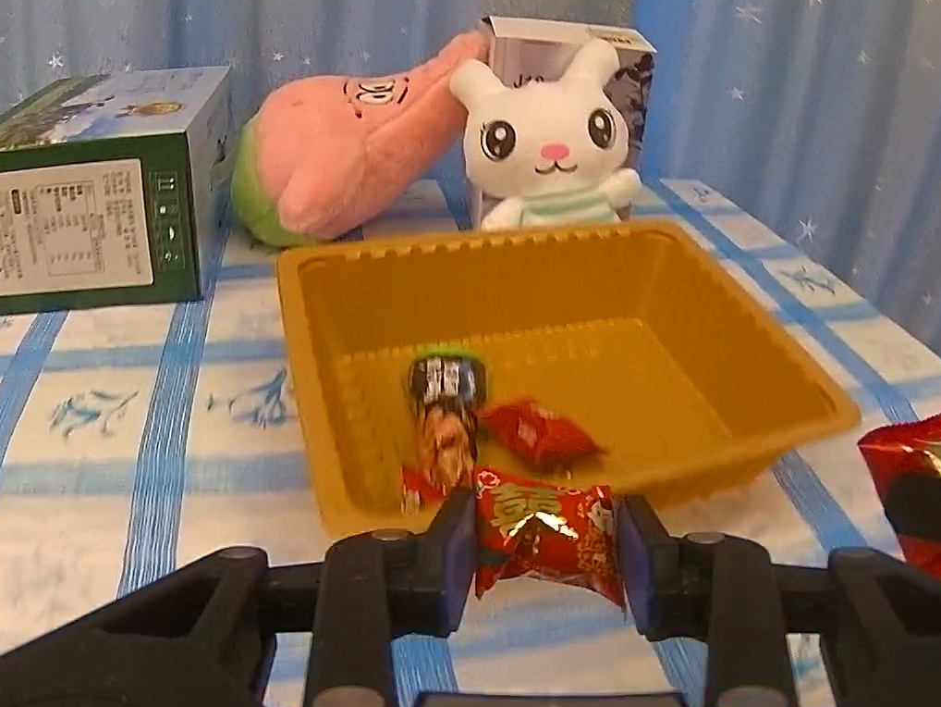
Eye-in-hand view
### Was the camera aimed too far right to have the orange plastic tray @ (754, 328) centred?
no

### Is the orange plastic tray @ (754, 328) closer to the image's left edge than to its right edge?
no

